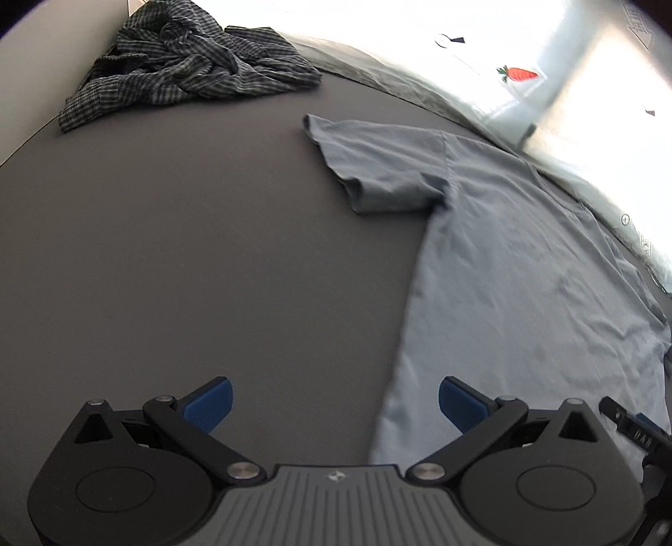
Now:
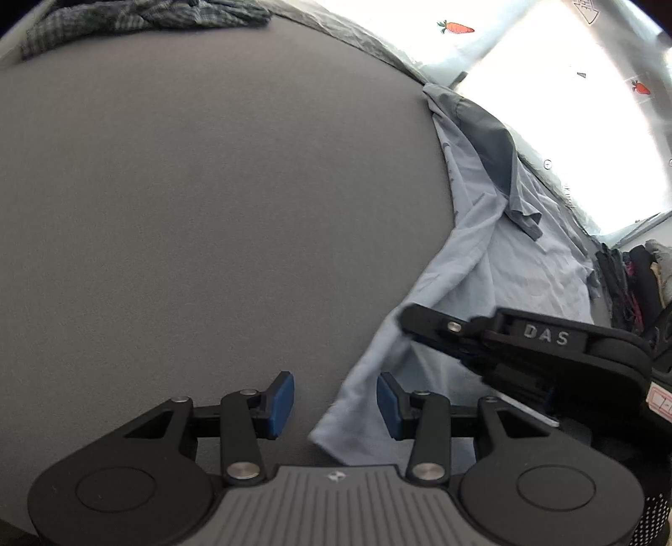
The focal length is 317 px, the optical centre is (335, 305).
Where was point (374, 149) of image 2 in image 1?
[442, 245]
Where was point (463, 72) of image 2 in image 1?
[532, 125]
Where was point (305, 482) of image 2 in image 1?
on the gripper
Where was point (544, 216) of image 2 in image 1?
[623, 287]
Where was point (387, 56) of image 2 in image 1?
[451, 113]
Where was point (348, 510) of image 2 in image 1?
on the gripper
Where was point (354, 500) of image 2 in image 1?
on the gripper
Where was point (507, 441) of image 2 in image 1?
on the gripper
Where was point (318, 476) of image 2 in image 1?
on the gripper
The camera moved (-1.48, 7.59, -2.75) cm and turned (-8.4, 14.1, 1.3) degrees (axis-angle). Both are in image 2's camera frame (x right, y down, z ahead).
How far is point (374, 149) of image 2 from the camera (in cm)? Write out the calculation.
In image 1: (442, 245)
Lens distortion: too large to triangulate
Estimated depth ≈ 33.7 cm
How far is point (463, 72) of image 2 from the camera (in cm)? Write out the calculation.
In image 1: (532, 125)
Lens distortion: too large to triangulate
Estimated depth ≈ 49.3 cm
